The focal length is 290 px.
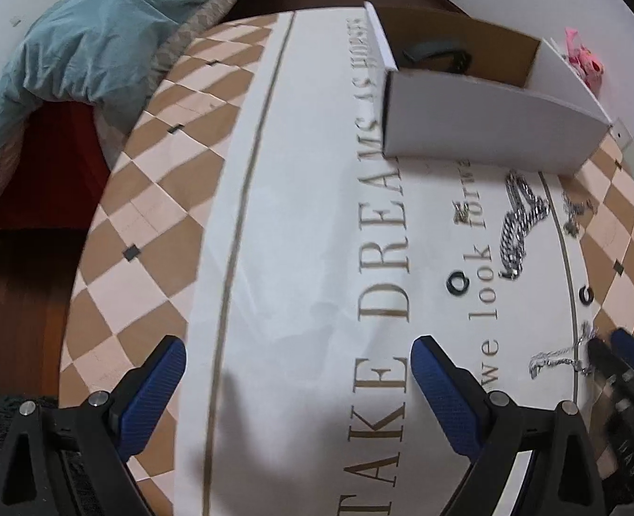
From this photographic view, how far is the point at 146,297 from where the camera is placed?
0.537 feet

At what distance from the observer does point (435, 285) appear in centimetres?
15.1

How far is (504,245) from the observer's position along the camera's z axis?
0.15 m

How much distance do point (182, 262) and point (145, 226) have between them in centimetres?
5.0

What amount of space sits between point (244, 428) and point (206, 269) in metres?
0.10

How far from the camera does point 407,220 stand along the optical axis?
0.17 metres

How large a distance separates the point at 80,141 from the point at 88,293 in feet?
0.99

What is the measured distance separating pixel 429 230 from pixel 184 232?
15.7 cm

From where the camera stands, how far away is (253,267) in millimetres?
165

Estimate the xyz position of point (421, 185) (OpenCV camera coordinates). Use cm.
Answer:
(6.9, -4.7, 17.6)

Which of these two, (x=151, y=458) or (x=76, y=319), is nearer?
(x=151, y=458)

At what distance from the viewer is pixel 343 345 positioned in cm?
14.4

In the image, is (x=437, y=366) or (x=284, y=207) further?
(x=284, y=207)

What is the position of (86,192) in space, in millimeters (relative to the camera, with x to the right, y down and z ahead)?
(-412, -118, 385)

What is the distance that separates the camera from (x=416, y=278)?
154mm

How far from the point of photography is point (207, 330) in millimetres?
153

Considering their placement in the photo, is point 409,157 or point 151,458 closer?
point 151,458
